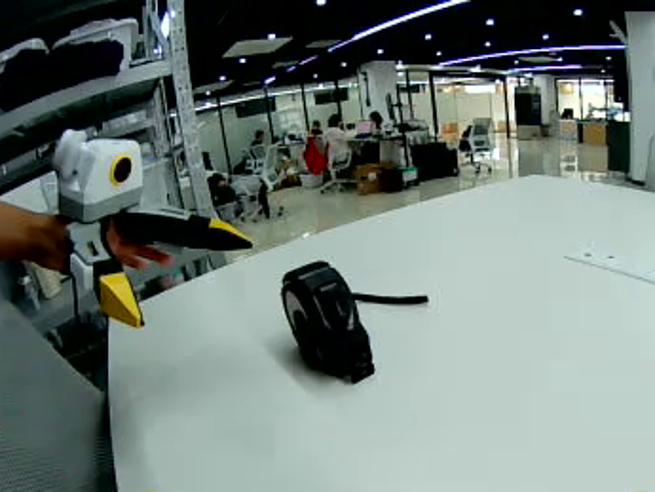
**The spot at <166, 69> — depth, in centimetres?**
99.2 cm

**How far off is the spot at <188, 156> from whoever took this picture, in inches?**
42.4 in

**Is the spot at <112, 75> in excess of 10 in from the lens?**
Yes

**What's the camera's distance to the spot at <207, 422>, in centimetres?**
30.2 cm

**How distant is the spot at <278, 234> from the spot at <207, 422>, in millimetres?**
3599 mm

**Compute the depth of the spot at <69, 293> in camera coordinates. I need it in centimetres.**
103.6 cm

